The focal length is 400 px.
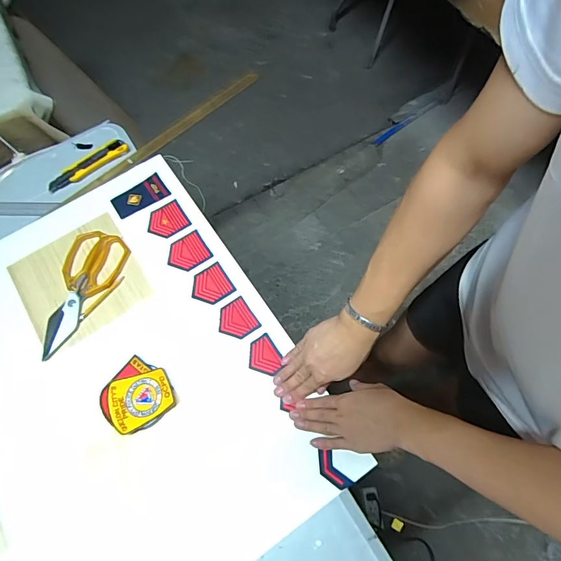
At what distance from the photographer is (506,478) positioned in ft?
1.141

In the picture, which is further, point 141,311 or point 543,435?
point 141,311

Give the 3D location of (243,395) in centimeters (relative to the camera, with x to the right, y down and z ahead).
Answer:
(-5.6, 17.5, 60.5)

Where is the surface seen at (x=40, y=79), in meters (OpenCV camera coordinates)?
(-0.717, -0.600, 1.182)

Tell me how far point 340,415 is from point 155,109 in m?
1.631

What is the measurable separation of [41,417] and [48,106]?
669 mm

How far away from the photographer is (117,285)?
0.670 m

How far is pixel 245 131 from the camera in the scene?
5.702 ft

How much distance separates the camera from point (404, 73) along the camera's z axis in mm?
1683

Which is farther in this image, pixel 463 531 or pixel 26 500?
pixel 463 531

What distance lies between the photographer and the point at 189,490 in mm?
559

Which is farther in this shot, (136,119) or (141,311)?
(136,119)

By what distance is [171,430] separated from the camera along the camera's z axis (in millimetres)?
589

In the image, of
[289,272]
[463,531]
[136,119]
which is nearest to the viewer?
[463,531]

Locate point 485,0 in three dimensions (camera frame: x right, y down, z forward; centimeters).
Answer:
(53.2, -72.6, 102.8)

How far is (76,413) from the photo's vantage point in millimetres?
590

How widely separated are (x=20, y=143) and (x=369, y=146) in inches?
48.55

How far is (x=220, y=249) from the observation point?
68.9 centimetres

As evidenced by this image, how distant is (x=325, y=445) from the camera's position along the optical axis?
0.548 m

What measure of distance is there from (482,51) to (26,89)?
1.598 metres

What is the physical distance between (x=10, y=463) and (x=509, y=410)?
0.674m

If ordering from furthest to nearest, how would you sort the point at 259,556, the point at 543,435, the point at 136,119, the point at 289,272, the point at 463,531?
the point at 136,119
the point at 289,272
the point at 463,531
the point at 259,556
the point at 543,435

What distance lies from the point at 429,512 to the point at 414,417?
34.60 inches
